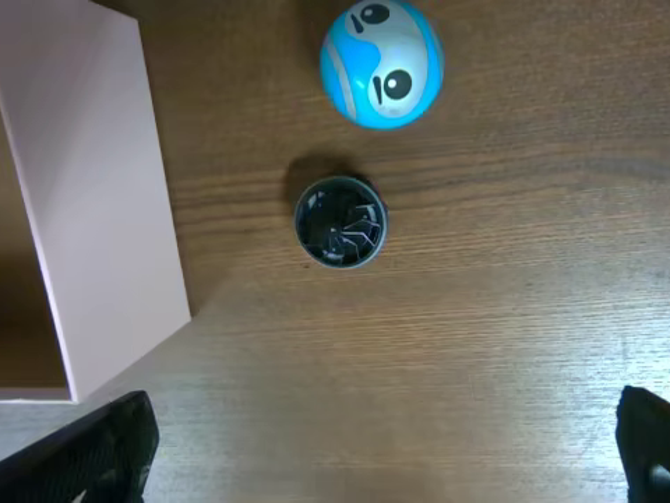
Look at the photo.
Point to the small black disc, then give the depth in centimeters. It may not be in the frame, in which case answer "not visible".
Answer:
(338, 221), 25 cm
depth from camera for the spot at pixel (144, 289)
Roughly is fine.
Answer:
around 27 cm
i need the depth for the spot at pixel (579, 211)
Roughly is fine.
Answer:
around 25 cm
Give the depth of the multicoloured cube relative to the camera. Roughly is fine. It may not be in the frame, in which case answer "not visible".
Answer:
not visible
